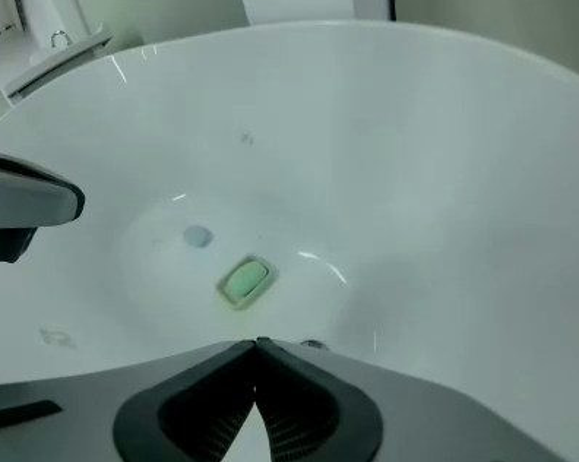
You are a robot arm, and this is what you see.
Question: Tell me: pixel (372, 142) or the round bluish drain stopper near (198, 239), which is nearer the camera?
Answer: Pixel (372, 142)

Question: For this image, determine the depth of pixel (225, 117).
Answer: 0.430 m

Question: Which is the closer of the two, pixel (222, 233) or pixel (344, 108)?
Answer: Pixel (344, 108)

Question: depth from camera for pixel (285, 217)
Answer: 0.517 m

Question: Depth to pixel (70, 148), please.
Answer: 0.457 m

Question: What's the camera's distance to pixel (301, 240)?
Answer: 0.508 m

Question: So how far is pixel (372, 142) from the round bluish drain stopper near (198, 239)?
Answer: 0.463 m

